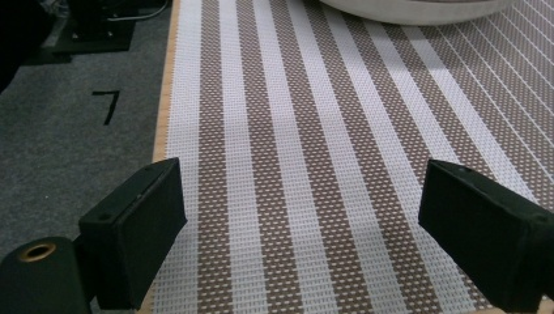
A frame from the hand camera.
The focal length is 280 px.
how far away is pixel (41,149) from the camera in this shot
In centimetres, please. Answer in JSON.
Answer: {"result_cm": 89.0}
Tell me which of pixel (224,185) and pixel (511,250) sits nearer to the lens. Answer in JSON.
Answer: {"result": "pixel (511,250)"}
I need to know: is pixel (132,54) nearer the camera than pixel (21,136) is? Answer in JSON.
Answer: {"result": false}
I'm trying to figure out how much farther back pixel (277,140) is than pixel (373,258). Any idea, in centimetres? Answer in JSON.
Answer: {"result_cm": 2.7}
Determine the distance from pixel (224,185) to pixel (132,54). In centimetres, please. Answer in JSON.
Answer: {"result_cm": 125.2}
